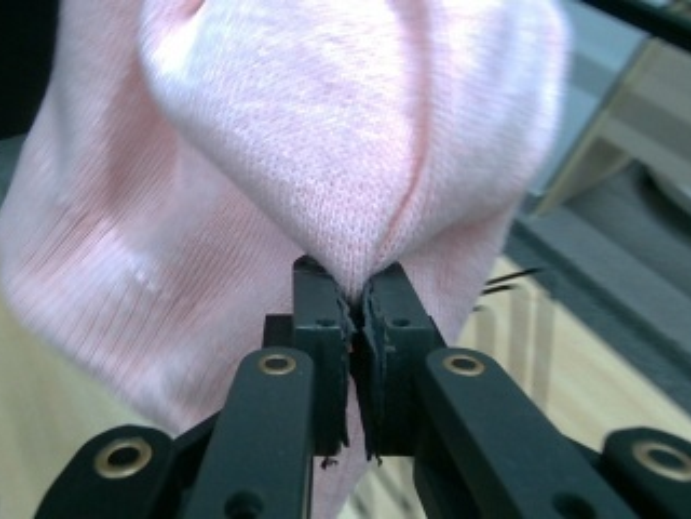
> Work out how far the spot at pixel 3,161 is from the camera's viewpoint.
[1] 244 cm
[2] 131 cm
2
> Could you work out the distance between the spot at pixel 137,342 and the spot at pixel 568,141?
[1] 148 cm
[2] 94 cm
1
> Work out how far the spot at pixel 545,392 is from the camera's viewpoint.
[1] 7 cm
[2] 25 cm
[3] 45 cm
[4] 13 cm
3
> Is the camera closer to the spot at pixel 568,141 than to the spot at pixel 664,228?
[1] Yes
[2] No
1
